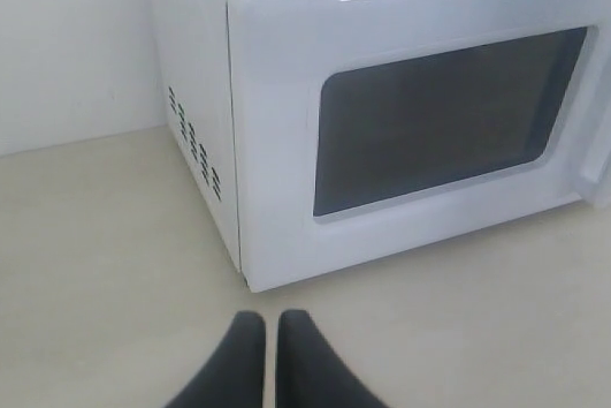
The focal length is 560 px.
To line the hand up with the microwave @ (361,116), how far left or right, and how far up or down, in centimetres?
=> Roughly 5.6 cm to the right and 0.4 cm up.
How far ahead along the tool axis is the microwave from the TCP, in centimetres?
=> 28.0 cm in the pointing direction.
